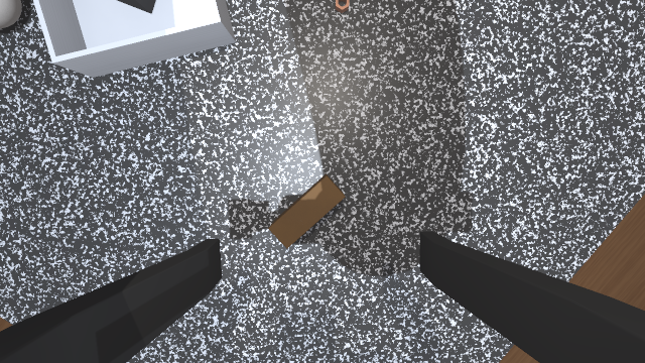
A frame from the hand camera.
dist the block near (x=306, y=211) to the nut near (x=342, y=8) (millimeters): 196
dist point (x=152, y=75) to point (x=153, y=40) (millimeters): 49
dist point (x=47, y=68) to point (x=167, y=175) (millimeters): 157
dist point (x=337, y=35) to point (x=238, y=183) (millimeters): 178
distance from camera to point (x=238, y=183) (millimeters): 285
the nut near (x=342, y=8) depth (millimeters): 265
the block near (x=306, y=211) range from camera (millimeters): 252
